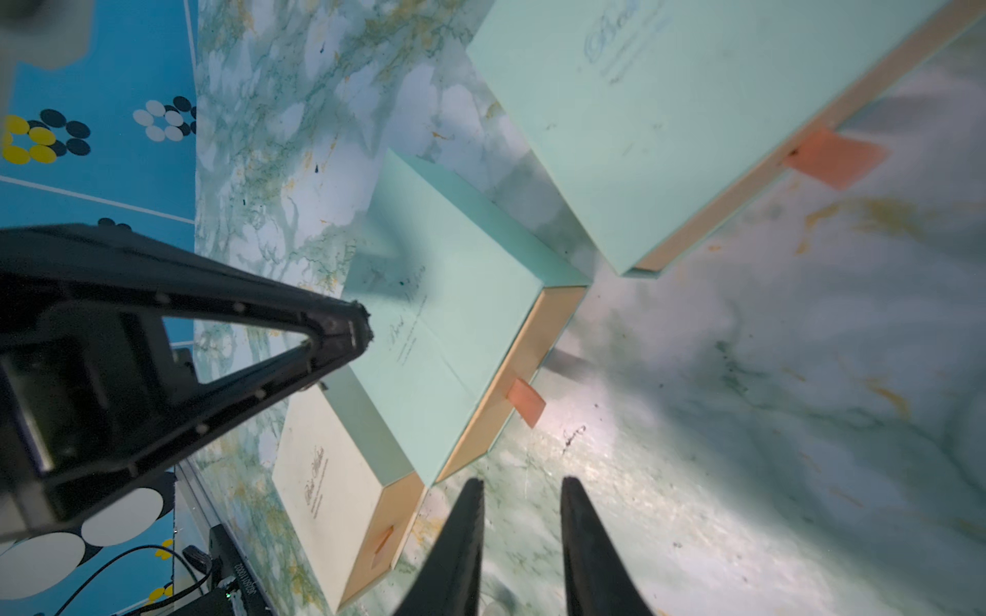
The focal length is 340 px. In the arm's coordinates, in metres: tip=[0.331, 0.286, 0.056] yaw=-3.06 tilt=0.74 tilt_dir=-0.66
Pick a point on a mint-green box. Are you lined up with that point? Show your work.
Mint-green box: pixel (470, 296)
Where the gripper would land, going straight down: (514, 498)
Gap right in the picture ≈ -0.023 m
Gap up in the picture ≈ 0.053 m
Picture right, in the arm's axes = (cos(yaw), sin(yaw)) = (cos(-3.06), sin(-3.06)) = (-0.997, -0.082)
Picture up, in the arm's axes = (-sin(yaw), cos(yaw)) = (0.082, -0.997)
Move = gap right * picture right + gap up * picture up = -0.023 * (-0.997, -0.082) + 0.053 * (0.082, -0.997) = (0.027, -0.051) m
Goal = tip + move = (0.331, 0.286) + (0.027, -0.051) = (0.358, 0.235) m
Distance to move = sqrt(0.027^2 + (-0.051)^2) = 0.058 m
Lined up (within 0.02 m)? 0.058 >= 0.02, so no
